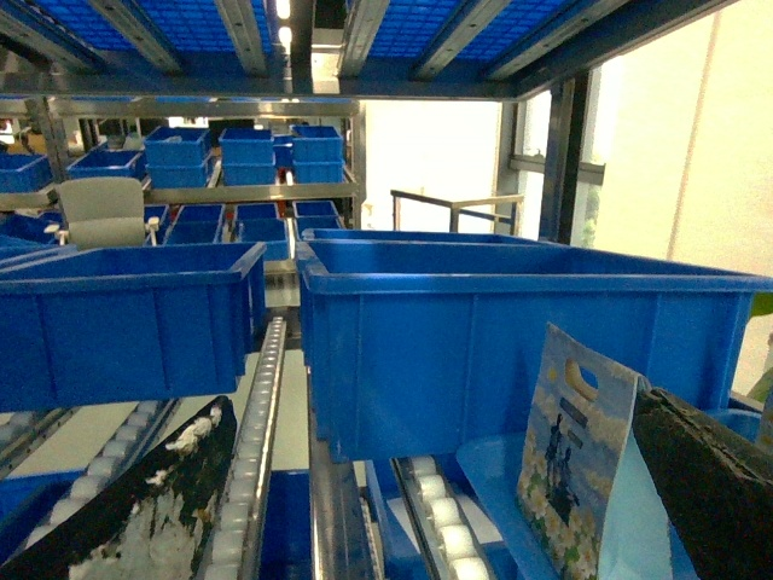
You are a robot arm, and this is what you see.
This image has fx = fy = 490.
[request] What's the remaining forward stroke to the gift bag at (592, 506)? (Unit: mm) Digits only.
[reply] 109
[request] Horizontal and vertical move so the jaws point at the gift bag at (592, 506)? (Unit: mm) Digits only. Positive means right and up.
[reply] (+108, -183)
